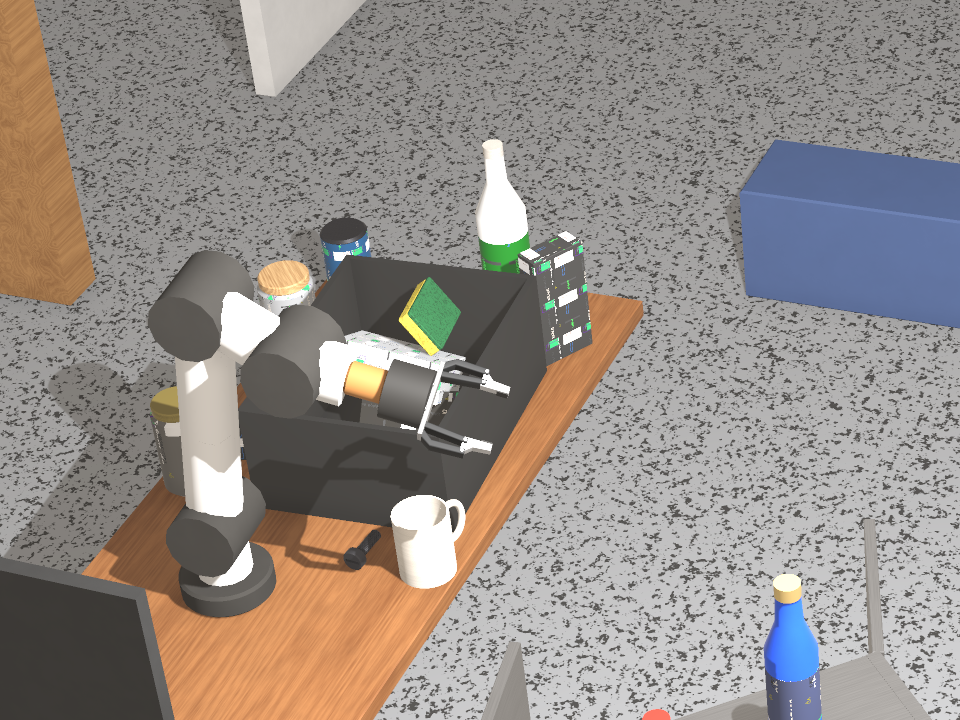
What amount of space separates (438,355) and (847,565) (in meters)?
1.023

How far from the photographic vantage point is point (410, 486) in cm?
385.9

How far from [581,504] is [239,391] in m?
0.912

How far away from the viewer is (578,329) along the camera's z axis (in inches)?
165.33

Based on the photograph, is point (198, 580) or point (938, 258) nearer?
point (198, 580)

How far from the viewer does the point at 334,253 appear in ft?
14.271

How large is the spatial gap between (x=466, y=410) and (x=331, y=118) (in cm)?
236.3

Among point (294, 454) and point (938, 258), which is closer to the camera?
point (294, 454)

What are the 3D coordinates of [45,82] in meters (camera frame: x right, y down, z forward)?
(-0.836, -0.534, 5.422)

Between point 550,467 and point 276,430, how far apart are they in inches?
47.96

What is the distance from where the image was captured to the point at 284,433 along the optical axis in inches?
152.94

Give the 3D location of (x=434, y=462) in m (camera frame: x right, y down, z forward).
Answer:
(-0.062, 0.139, 3.818)

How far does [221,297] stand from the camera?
3522mm

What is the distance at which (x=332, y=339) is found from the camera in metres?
3.510

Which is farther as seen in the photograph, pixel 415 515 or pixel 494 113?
pixel 494 113

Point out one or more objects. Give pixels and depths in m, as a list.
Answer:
- box (560, 294): 4.146 m
- mug (426, 540): 3.753 m

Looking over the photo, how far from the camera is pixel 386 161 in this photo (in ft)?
19.584

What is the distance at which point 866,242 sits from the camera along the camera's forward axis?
17.118 feet
